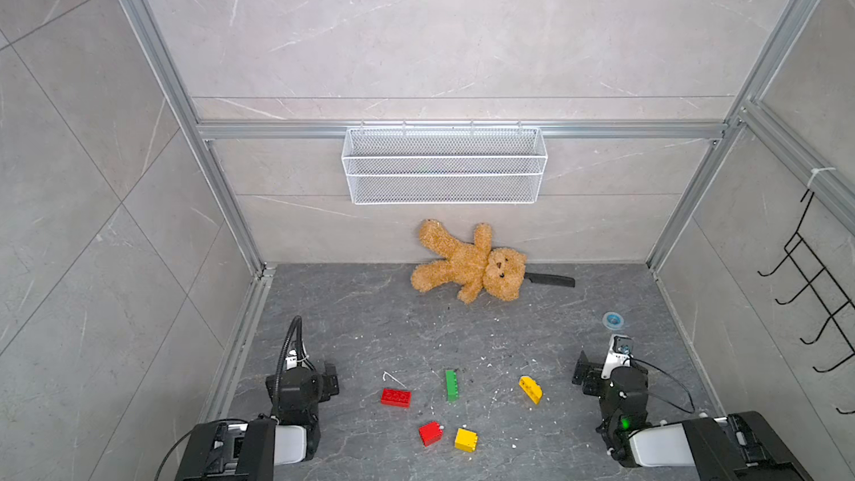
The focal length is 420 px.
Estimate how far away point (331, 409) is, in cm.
94.7
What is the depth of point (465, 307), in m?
1.13
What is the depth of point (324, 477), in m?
0.85
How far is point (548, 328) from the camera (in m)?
1.10
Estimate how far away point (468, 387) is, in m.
0.98
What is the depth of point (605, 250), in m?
1.25
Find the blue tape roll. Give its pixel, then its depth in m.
(613, 321), 1.103 m
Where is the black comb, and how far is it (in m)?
(553, 280), 1.196 m
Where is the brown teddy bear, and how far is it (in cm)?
(476, 266), 113.4 cm
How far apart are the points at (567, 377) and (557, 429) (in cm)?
13.7
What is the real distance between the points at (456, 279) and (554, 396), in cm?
40.4
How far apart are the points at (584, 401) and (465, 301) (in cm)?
38.9
